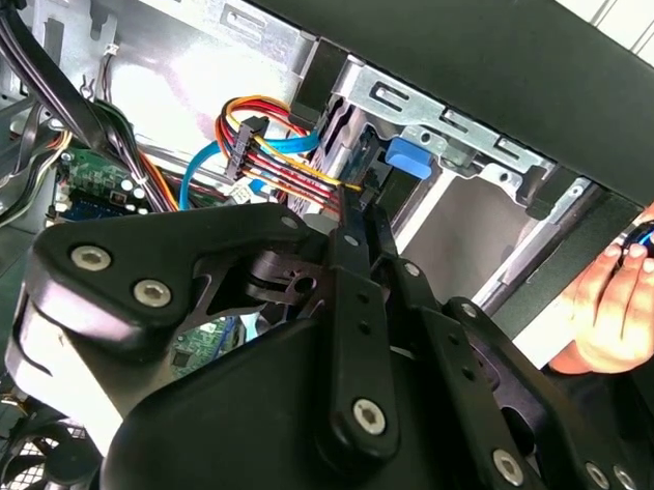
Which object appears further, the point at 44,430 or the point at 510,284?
the point at 44,430

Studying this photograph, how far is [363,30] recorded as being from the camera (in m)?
0.11

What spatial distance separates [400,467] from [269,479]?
23mm

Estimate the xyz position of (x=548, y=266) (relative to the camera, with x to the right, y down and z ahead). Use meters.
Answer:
(0.087, 0.009, 0.160)

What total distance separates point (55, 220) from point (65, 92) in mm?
167

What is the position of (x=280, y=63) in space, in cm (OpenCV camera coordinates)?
(-1.4, -5.3, 11.9)

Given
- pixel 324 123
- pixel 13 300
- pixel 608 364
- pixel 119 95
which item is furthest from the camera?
pixel 608 364

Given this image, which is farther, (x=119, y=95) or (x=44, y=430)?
(x=44, y=430)

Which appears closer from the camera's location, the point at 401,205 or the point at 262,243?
the point at 262,243

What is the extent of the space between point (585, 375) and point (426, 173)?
0.59 metres

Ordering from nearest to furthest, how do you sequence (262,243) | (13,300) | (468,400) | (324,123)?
(468,400) → (262,243) → (324,123) → (13,300)

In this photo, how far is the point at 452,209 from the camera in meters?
0.26

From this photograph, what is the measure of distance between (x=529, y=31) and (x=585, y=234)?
0.08 m

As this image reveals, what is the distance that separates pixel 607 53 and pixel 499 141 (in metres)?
0.04

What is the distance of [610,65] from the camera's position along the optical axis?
12.0 centimetres

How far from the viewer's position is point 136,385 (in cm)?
6.8

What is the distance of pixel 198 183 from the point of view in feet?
1.03

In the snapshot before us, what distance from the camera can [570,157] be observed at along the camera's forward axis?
136mm

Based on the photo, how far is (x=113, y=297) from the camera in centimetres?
6.6

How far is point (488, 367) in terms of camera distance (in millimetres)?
108

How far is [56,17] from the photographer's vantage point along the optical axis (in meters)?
0.20

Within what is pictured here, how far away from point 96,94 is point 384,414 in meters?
0.25

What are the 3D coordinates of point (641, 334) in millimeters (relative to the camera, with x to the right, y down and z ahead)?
(264, 75, 342)
